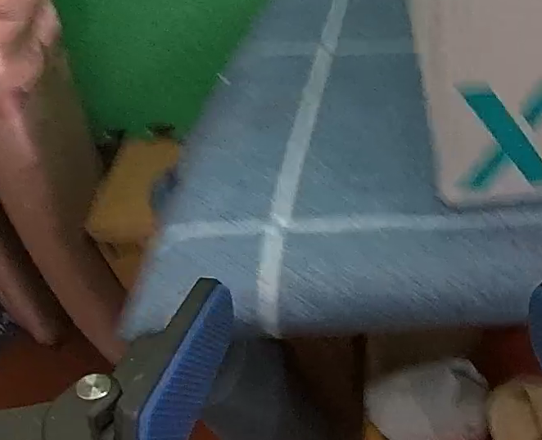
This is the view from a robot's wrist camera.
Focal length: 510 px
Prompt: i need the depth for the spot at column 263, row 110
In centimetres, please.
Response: The spot at column 263, row 110 sits about 21.8cm away.

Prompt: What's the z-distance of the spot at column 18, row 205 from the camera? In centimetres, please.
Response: 50.7cm.

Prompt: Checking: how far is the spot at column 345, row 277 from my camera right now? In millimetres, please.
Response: It's roughly 147mm from the lens.

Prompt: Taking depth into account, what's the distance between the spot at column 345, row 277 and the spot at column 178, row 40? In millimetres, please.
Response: Best guess: 550mm.

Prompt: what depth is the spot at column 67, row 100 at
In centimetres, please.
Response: Maybe 58.6cm.

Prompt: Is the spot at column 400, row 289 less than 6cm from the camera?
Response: no

